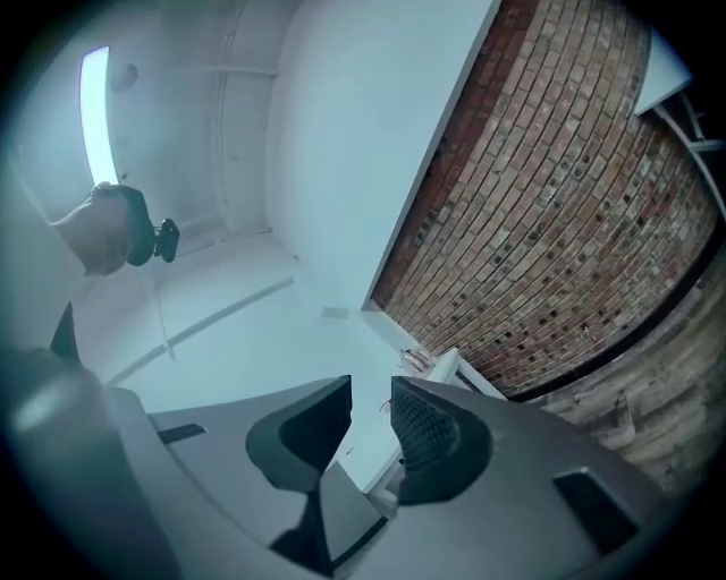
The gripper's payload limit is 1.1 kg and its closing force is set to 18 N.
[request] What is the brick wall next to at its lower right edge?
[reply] It is next to the wood-look floor, with a dark strip between them.
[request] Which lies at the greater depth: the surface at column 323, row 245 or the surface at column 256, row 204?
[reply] surface at column 256, row 204
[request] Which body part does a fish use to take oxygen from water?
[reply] A fish uses its gills to take oxygen from water.
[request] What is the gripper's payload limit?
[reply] 1.1 kg
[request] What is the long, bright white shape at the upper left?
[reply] It is a light on the ceiling.
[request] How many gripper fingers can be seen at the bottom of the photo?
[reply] There are two gripper fingers.
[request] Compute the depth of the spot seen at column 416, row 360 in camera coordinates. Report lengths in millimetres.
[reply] 898
